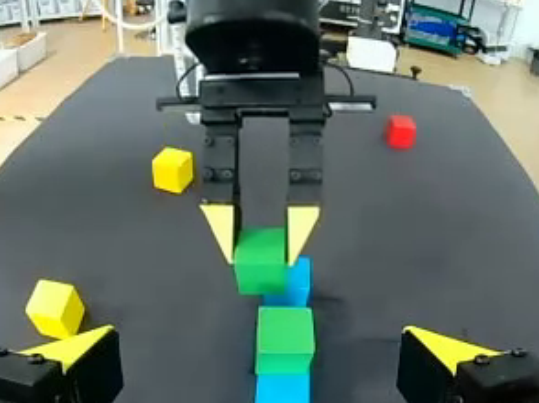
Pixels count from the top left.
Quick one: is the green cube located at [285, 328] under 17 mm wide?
no
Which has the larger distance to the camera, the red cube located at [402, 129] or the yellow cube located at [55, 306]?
the red cube
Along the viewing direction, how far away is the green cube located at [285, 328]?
roughly 20.0 cm
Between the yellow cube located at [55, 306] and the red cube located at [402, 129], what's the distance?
roughly 41.8 cm
